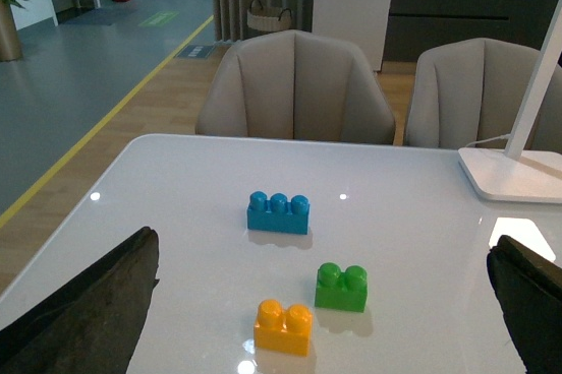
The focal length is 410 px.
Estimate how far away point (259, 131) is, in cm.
105.7
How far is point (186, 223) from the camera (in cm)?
66.9
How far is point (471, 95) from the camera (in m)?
0.989
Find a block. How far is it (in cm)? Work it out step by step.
Position in the image: (282, 330)
Opposite edges: (255, 322), (311, 332)
Size in the image = sqrt((311 - 255)^2 + (332 - 322)^2) = 57 px
Actual size: about 6.3 cm
Depth = focal length * actual size / size in the image = 410 * 6.3 / 57 = 45.3 cm
